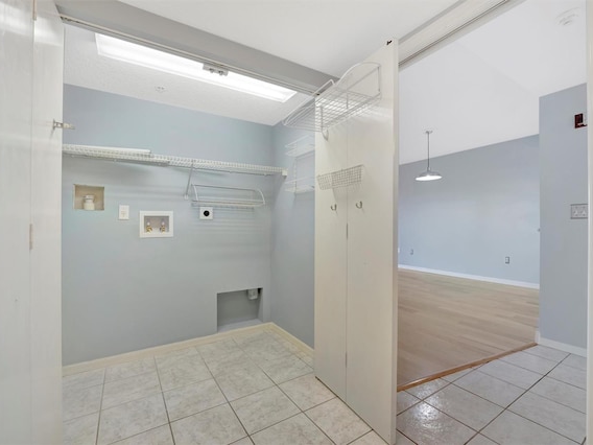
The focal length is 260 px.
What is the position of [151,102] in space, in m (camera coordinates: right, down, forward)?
(-1.35, -1.12, 2.51)

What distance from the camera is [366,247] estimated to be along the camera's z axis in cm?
156

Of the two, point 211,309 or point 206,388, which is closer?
point 206,388

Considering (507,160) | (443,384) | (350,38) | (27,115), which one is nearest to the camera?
(27,115)

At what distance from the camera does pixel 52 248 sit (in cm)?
116

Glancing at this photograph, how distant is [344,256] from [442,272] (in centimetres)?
551

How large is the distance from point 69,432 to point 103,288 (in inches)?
42.0

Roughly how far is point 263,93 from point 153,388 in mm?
2514

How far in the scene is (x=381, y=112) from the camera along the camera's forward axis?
4.73 ft

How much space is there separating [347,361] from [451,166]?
5769 millimetres

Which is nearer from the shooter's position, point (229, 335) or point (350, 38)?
point (350, 38)

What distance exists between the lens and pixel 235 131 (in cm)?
289

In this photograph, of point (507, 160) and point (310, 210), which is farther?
point (507, 160)

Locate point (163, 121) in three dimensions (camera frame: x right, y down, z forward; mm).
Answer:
(-1265, -964, 2553)

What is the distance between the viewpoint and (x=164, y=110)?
2.56 m

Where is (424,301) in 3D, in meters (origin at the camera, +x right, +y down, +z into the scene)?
(1.97, 1.21, 3.96)

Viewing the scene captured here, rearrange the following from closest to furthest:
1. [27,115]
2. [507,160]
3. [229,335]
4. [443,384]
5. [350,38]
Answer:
[27,115]
[350,38]
[443,384]
[229,335]
[507,160]

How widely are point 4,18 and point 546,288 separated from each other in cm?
382

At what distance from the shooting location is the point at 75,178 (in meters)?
2.24

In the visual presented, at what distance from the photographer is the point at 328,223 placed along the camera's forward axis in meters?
1.94

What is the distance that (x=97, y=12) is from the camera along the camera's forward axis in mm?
1341

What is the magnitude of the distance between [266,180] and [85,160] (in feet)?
5.39

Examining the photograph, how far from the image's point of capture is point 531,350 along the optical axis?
2376mm
